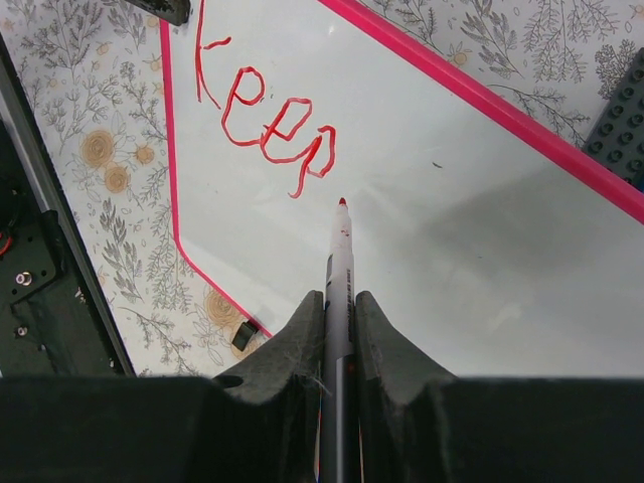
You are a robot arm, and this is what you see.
In this picture, how far from the camera is the spot at x=278, y=297?
Answer: 32.2 cm
Between the spot at x=105, y=299 and the spot at x=375, y=337, which is further from where the shot was taken?
Answer: The spot at x=105, y=299
The spot at x=103, y=108 or the spot at x=250, y=229: which one is nearer the camera?
Answer: The spot at x=250, y=229
Kindly provide the distance between the spot at x=375, y=337 and the spot at x=250, y=229.
Answer: 20.7 cm
What's the as-the-crow-flies distance from the spot at x=278, y=297 to the spot at x=103, y=108?
Answer: 30.0 cm
What's the straight distance from the spot at x=171, y=51 over to the spot at x=105, y=299?
Answer: 30.3 cm
Work out how far the spot at x=163, y=280 is from the camera's viewpoint.
Answer: 42.9 cm
Range to the spot at x=171, y=51?
Answer: 24.2 cm
